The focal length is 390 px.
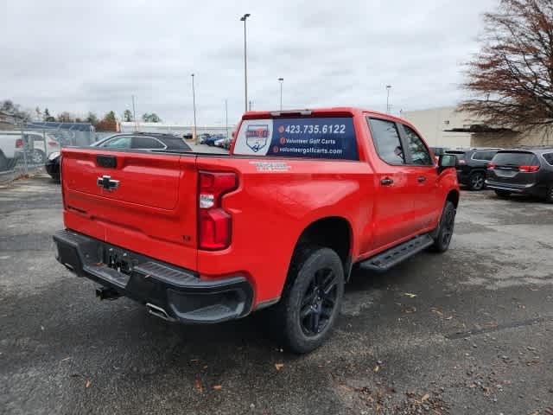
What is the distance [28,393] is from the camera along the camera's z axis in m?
2.45

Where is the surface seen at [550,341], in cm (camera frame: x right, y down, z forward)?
(234, 114, 330)

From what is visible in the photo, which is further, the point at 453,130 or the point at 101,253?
the point at 453,130

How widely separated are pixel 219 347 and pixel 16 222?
6.02 metres

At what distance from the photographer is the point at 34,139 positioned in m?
15.4

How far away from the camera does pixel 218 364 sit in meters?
2.83

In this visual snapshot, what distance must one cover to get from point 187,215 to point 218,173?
318 mm

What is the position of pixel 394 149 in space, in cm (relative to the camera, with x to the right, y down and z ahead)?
(127, -63, 416)

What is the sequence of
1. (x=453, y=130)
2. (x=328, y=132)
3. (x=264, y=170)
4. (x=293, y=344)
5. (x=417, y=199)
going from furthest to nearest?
1. (x=453, y=130)
2. (x=417, y=199)
3. (x=328, y=132)
4. (x=293, y=344)
5. (x=264, y=170)

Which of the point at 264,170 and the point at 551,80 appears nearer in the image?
the point at 264,170

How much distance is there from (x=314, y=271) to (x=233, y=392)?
3.23 ft

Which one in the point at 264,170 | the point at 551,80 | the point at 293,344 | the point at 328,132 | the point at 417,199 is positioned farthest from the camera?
the point at 551,80

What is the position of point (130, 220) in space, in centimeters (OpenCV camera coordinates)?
(-98, 8, 261)

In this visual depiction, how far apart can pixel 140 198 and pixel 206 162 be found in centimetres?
62

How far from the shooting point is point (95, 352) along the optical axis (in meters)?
2.93

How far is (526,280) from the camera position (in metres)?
4.82

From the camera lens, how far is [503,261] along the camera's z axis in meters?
5.62

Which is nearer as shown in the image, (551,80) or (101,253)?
(101,253)

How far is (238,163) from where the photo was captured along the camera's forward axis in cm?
223

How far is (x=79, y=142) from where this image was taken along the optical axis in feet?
76.2

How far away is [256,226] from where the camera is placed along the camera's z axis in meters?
2.34

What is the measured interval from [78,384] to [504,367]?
302 centimetres

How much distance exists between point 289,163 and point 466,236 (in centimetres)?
579
